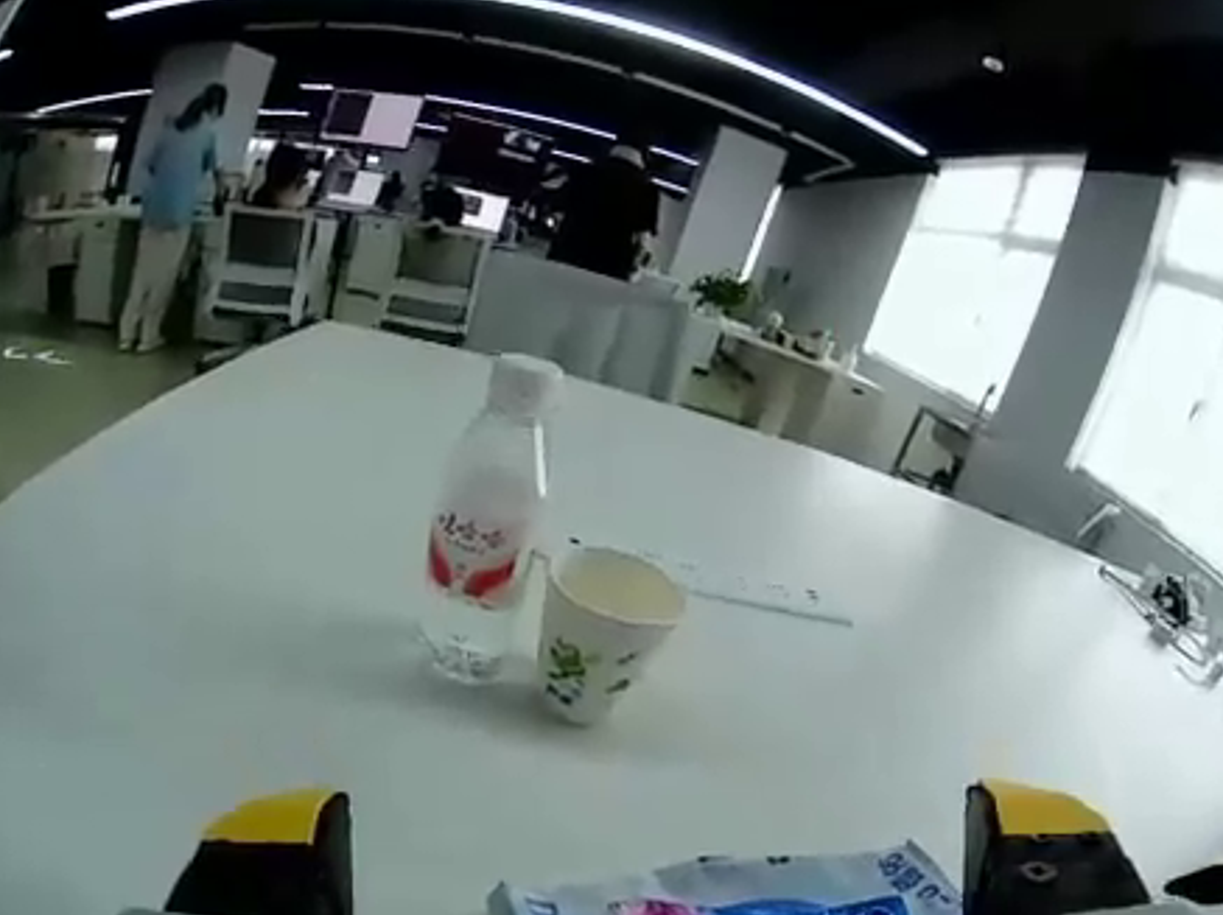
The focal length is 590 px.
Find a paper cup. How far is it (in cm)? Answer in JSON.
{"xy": [591, 647], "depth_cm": 28.1}
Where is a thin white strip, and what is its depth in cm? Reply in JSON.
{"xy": [667, 37], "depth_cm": 294.4}
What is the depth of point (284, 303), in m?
2.144
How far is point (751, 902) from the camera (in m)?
0.219
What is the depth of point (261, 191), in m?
1.772
